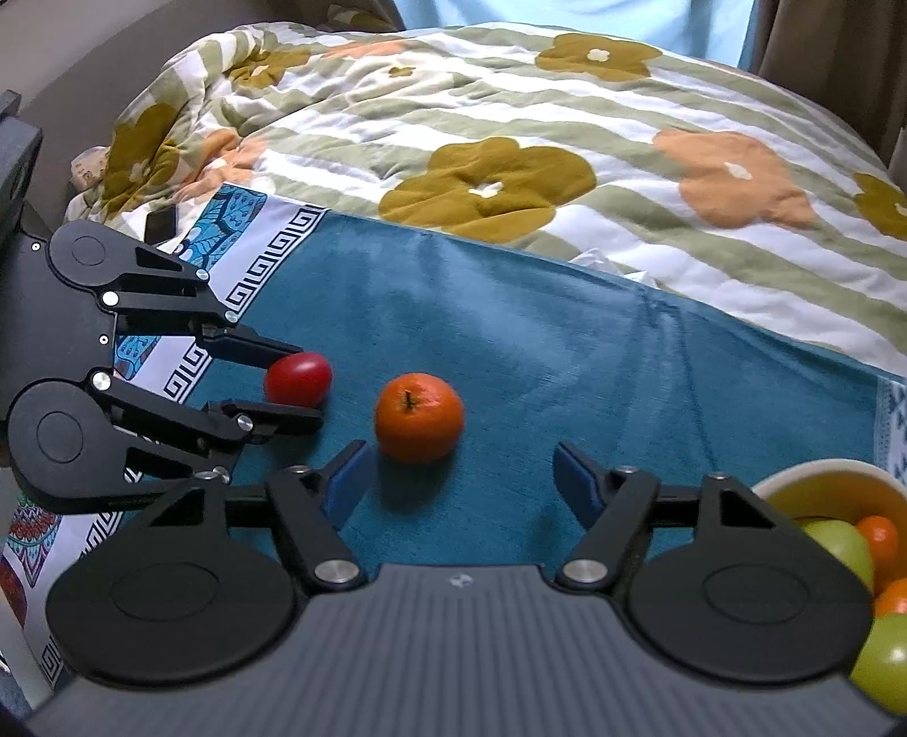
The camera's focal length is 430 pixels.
Operator: Is the orange @ column 418, row 416 wider than 9 cm in width? Write 1 for yes and 0 for no.
Robot: 0
Operator: For the red fruit @ column 298, row 378 to reach the location of the orange @ column 418, row 416, what distances along the camera's left/right, up/down and forward/back are needed? Report lengths in centimetres.
Robot: right: 6 / down: 1 / back: 2
